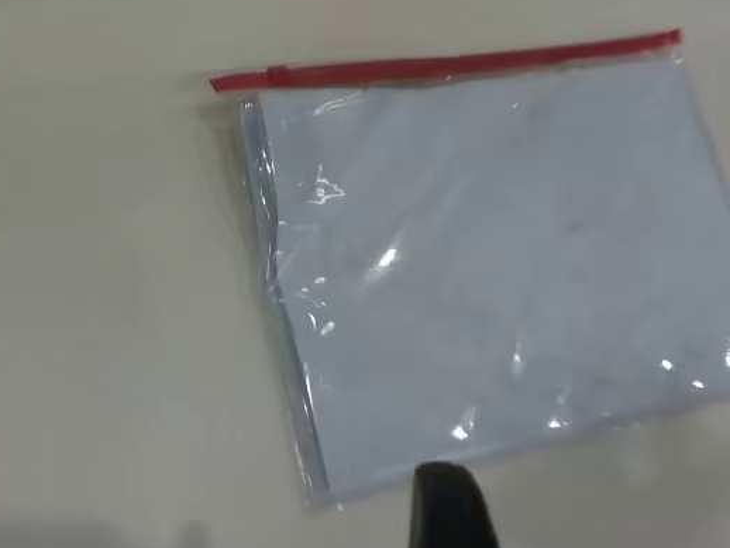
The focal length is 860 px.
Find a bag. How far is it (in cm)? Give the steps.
Location: (489, 259)
Endpoints: (451, 57), (539, 442)
Apparent span = sqrt((539 - 451)^2 + (442 - 57)^2) = 395 px
Actual span ≈ 21.8 cm
Distance from the camera = focal length * actual span / apparent span = 860 * 21.8 / 395 = 47.5 cm
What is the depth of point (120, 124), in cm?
43.7
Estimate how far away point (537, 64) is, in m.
0.50
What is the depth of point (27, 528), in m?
0.38
